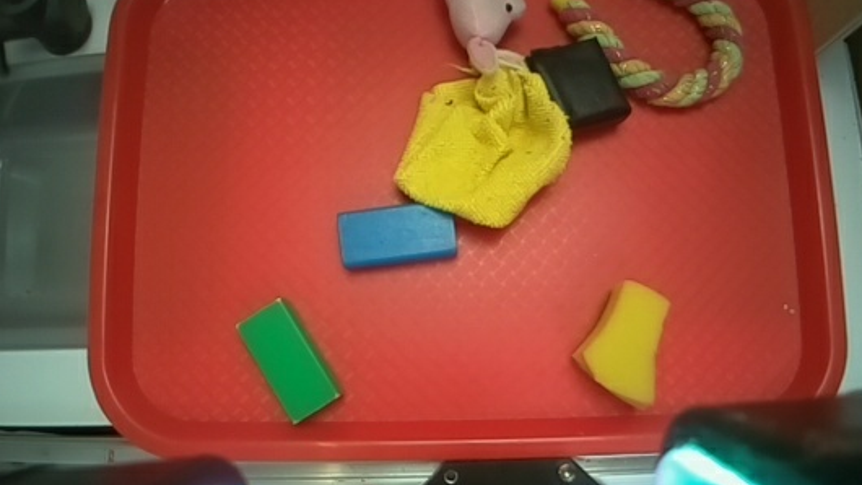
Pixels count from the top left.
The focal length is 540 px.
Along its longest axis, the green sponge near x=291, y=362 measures 5.9 centimeters.
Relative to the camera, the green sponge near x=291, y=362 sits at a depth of 27.3 centimeters.
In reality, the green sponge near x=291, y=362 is 3.1 centimeters wide.
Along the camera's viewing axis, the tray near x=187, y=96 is 29.9 centimeters out.
